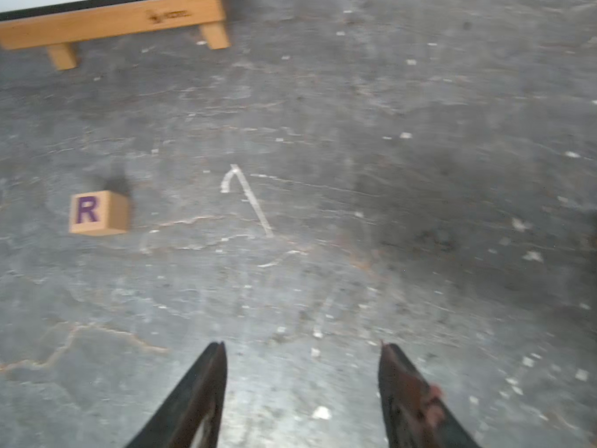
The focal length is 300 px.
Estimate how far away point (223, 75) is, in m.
0.287
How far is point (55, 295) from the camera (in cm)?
25.0
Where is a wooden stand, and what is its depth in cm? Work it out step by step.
Pixel: (53, 31)
Edges: (3, 48), (225, 18)
Apparent size = sqrt((225 - 3)**2 + (48 - 18)**2) = 224 px
Actual size ~ 19.2 cm
Distance from the camera = focal length * actual size / apparent size = 300 * 19.2 / 224 = 25.7 cm
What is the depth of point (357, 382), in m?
0.222
